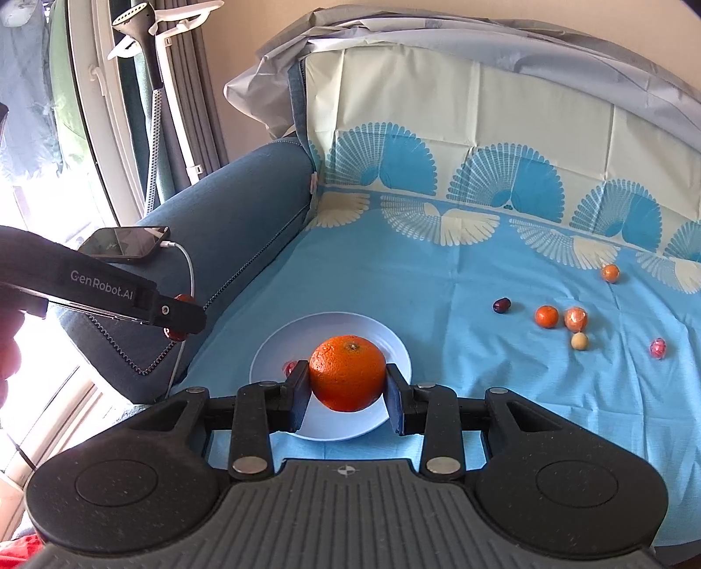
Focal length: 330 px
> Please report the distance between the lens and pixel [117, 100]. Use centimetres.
74.8
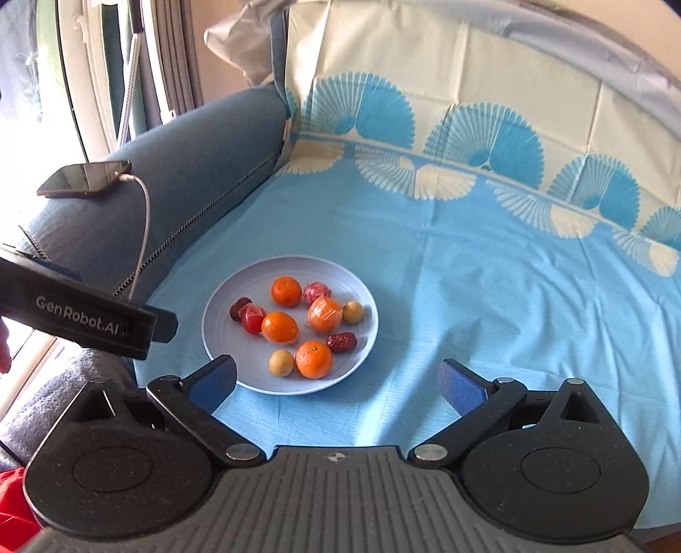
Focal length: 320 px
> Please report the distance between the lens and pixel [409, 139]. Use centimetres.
63.6
